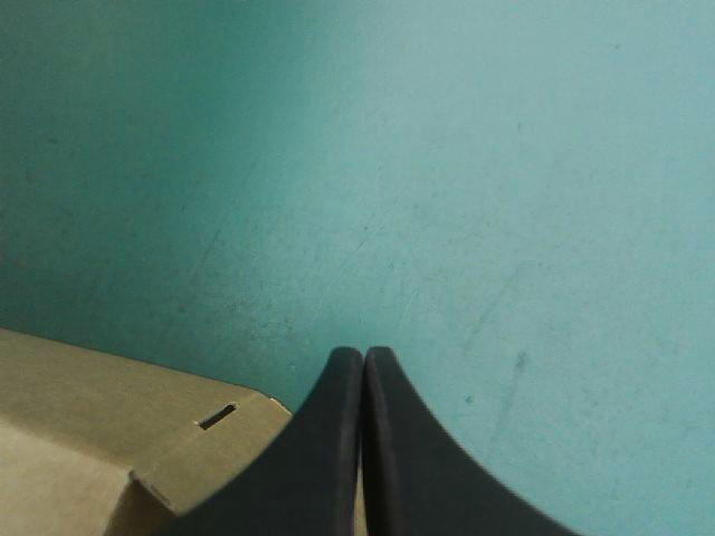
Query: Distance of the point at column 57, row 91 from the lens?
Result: Around 34.5 cm
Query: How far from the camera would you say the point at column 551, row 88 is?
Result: Around 35.1 cm
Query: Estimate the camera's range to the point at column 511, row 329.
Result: Around 32.2 cm
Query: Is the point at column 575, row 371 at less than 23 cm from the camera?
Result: No
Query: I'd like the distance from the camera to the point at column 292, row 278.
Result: Around 32.5 cm
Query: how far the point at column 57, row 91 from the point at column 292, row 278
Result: Around 18.8 cm
